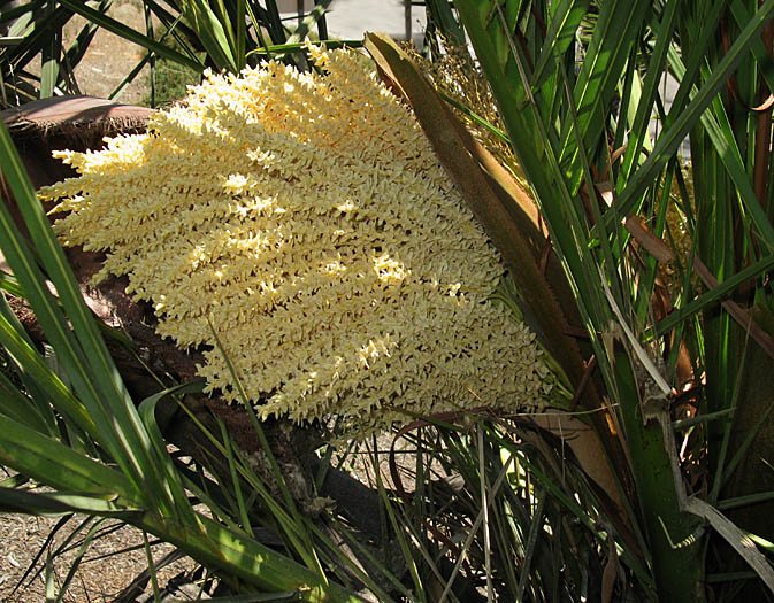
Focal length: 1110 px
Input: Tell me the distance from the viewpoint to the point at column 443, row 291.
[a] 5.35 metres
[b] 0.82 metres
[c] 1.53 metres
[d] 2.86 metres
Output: [b]
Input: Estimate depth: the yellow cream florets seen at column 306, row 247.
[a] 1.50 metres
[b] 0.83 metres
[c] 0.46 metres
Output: [b]
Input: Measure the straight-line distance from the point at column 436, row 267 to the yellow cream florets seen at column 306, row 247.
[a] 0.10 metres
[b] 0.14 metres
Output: [a]
